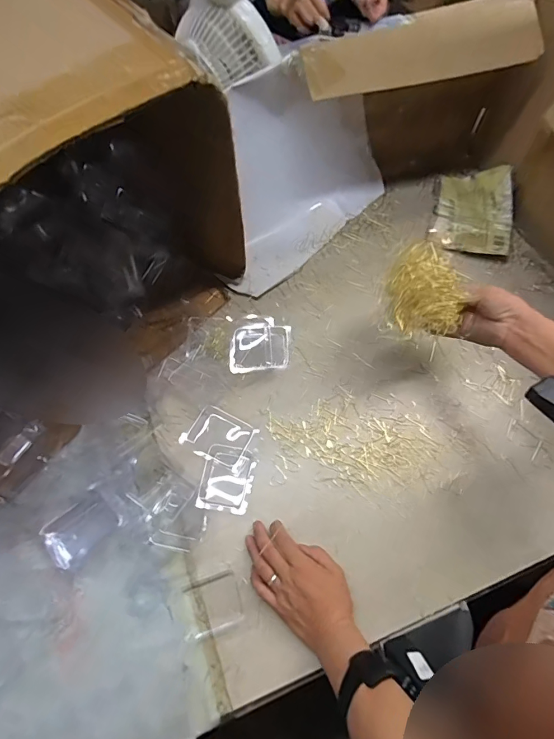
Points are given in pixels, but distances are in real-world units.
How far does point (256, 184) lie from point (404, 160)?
1.087 ft

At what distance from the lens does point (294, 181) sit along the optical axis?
740mm

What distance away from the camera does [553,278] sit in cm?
70.4

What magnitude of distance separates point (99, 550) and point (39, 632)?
0.336 feet

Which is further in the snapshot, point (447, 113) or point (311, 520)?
point (447, 113)

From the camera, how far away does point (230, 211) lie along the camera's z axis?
58.6cm

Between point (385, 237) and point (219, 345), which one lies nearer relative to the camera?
point (219, 345)

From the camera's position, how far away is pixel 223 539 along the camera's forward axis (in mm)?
529

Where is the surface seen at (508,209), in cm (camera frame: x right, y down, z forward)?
(43.0, -29.8, 75.9)

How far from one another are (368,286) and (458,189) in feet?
0.98

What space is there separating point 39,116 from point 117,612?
52.6cm

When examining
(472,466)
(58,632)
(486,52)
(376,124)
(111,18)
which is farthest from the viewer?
(376,124)

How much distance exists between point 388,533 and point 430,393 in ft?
0.70

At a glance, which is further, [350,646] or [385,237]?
[385,237]

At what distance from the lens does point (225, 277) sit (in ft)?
2.33

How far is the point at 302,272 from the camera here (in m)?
0.72

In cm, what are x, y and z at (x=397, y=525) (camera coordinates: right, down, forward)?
(15.7, 20.5, 53.4)

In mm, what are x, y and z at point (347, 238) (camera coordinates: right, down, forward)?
(131, -243, 756)

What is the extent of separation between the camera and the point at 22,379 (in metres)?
0.57

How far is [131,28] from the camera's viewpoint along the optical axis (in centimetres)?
40.5

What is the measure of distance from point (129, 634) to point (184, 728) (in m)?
0.12

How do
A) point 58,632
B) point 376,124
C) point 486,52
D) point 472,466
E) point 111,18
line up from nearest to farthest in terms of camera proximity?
point 111,18, point 58,632, point 472,466, point 486,52, point 376,124

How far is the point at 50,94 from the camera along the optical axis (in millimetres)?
348
